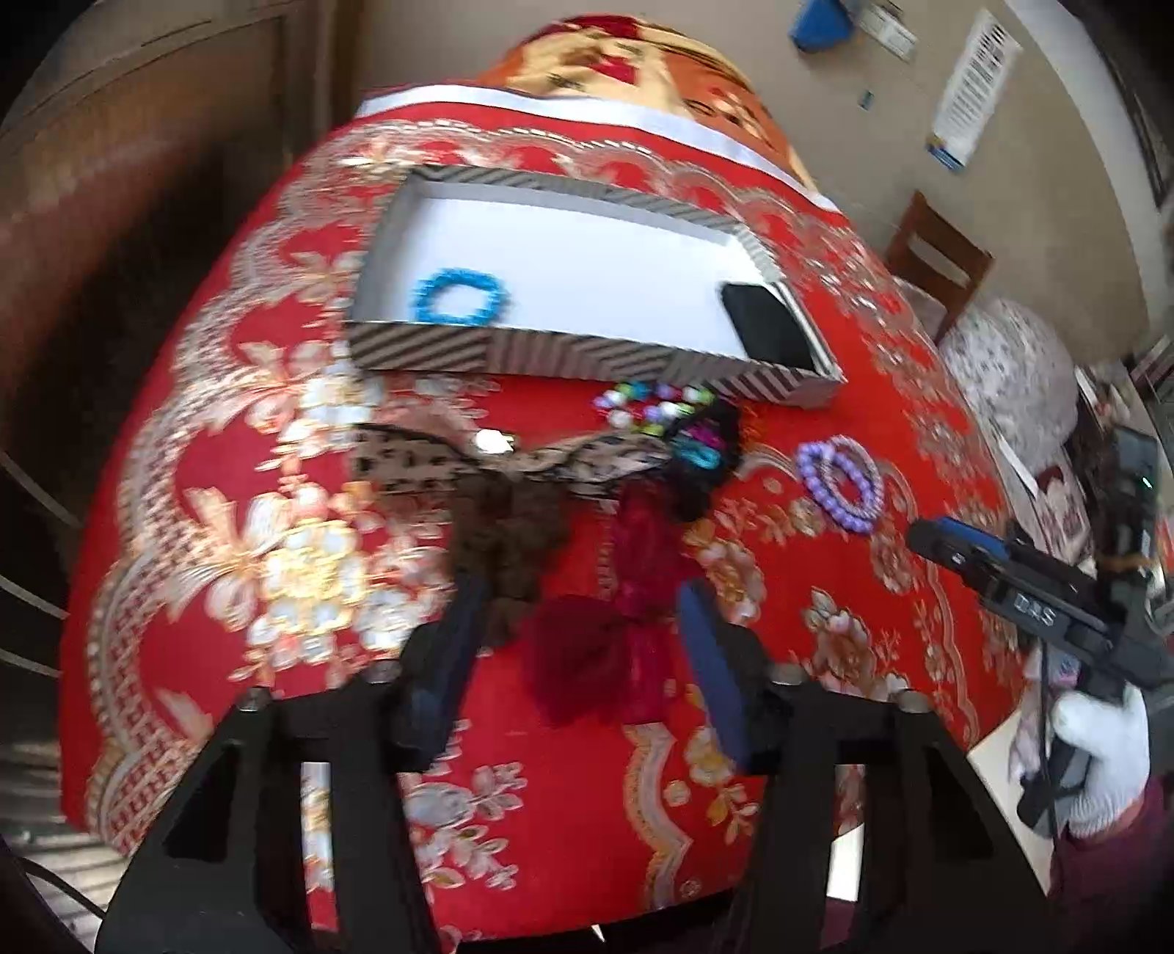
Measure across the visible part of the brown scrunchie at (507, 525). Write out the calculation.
Physical size ≈ 7.2 cm
Edges: (502, 644), (510, 478)
Size in pixels = √((510 - 502)² + (644 - 478)²) = 166 px
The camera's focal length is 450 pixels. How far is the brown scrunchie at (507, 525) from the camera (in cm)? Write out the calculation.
Depth = focal length · physical size / size in pixels = 450 · 7.2 / 166 = 19.5 cm
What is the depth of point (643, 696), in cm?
17.1
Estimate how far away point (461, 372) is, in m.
0.245
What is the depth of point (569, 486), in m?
0.211
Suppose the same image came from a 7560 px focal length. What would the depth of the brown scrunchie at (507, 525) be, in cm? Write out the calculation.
Depth = focal length · physical size / size in pixels = 7560 · 7.2 / 166 = 327.9 cm
